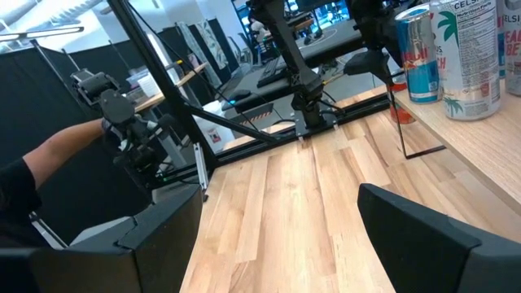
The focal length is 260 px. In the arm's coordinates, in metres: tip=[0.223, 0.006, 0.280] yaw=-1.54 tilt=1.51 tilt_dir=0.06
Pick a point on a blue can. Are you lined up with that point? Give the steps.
Blue can: at (413, 19)
Spot straight below the gripper: below the image
Gap right in the image ≈ 0.210 m
Gap up in the image ≈ 0.298 m
Image right, in the arm's axes = (cos(yaw), sin(yaw)) = (cos(-1.54), sin(-1.54)) = (0.031, -1.000)
Image up, in the arm's axes = (-sin(yaw), cos(yaw)) = (1.000, 0.031)
Move = gap right × image right + gap up × image up = 0.210 × (0.031, -1.000) + 0.298 × (1.000, 0.031) = (0.305, -0.201) m
New position = tip + move = (0.223, 0.006) + (0.305, -0.201) = (0.528, -0.195) m
Length of the move = √(0.305² + (-0.201)²) = 0.365 m
Lined up (within 0.02 m)? 0.365 ≥ 0.02, so no
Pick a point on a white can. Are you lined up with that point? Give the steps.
White can: at (510, 41)
Spot straight below the gripper: below the image
Gap right in the image ≈ 0.280 m
Gap up in the image ≈ 0.237 m
Image right, in the arm's axes = (cos(yaw), sin(yaw)) = (cos(-1.54), sin(-1.54)) = (0.031, -1.000)
Image up, in the arm's axes = (-sin(yaw), cos(yaw)) = (1.000, 0.031)
Move = gap right × image right + gap up × image up = 0.280 × (0.031, -1.000) + 0.237 × (1.000, 0.031) = (0.246, -0.273) m
New position = tip + move = (0.223, 0.006) + (0.246, -0.273) = (0.469, -0.267) m
Length of the move = √(0.246² + (-0.273)²) = 0.367 m
Lined up (within 0.02 m)? 0.367 ≥ 0.02, so no
